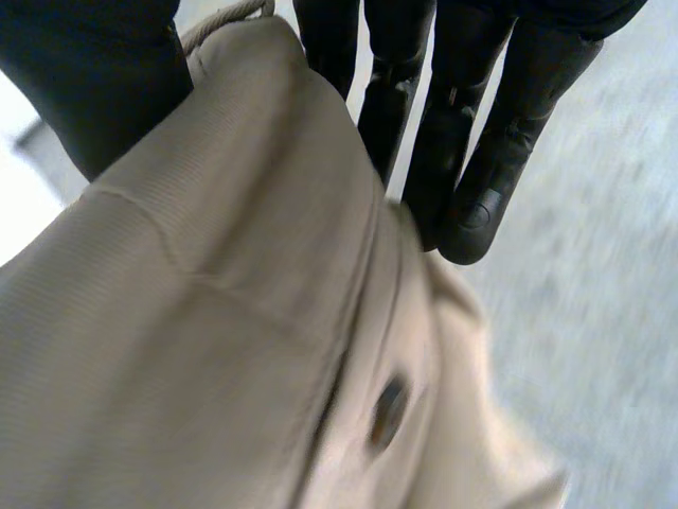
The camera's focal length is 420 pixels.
Query: How far is the spot at 492,363 from where the picture was taken in millimeters?
Result: 470 mm
Query: Need the closer of the spot at 640,68 and the spot at 602,457 to the camera.
Result: the spot at 602,457
Query: i need the depth for the spot at 596,135
Report lengths in millimeters.
Result: 508 mm
